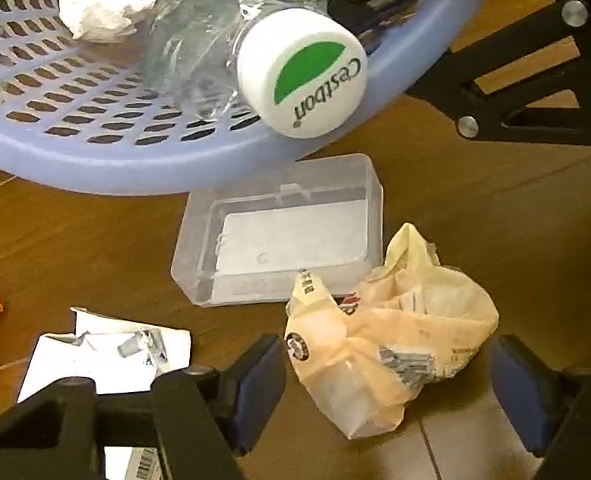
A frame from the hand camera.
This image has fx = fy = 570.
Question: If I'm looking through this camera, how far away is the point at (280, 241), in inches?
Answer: Roughly 9.3 inches.

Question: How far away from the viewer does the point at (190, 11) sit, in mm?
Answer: The depth is 201 millimeters.

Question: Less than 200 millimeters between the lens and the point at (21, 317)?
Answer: no

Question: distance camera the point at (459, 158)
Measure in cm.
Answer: It's 23.7 centimeters away.

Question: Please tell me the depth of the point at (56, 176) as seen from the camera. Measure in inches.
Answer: Its depth is about 6.3 inches.

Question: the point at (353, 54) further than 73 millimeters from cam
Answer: yes

